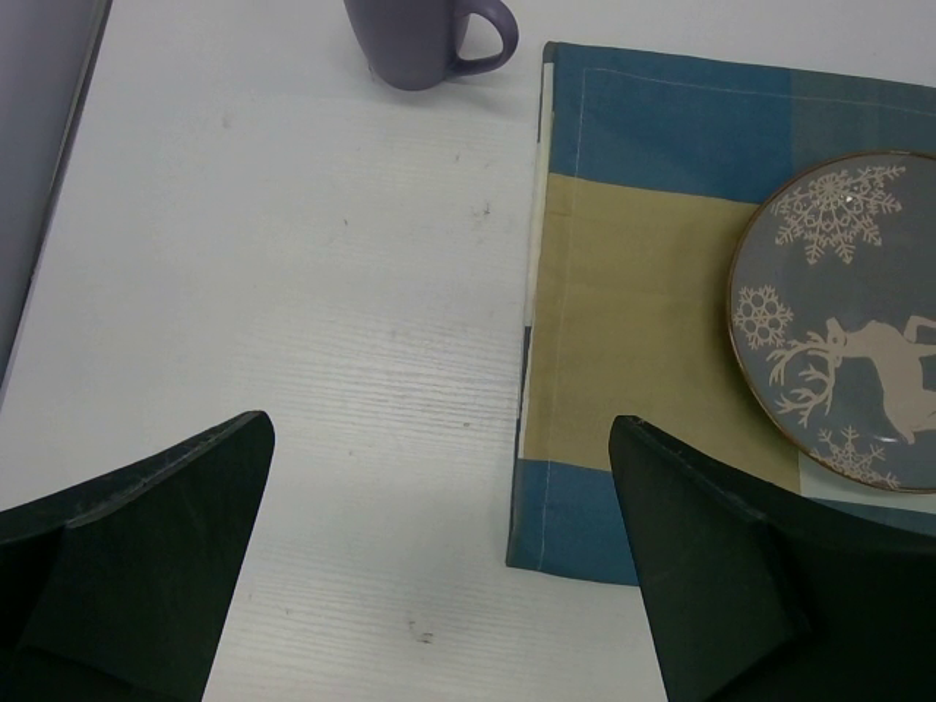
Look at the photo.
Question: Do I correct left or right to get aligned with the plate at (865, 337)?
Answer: The plate at (865, 337)? right.

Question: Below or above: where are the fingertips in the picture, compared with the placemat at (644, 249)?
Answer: In the picture, the fingertips are below the placemat at (644, 249).

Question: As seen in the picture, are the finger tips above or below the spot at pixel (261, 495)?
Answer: The finger tips appear above the spot at pixel (261, 495) in the picture.

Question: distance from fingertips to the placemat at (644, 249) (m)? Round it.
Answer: 0.28 m in a straight line.

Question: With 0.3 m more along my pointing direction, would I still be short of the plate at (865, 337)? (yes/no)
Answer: no

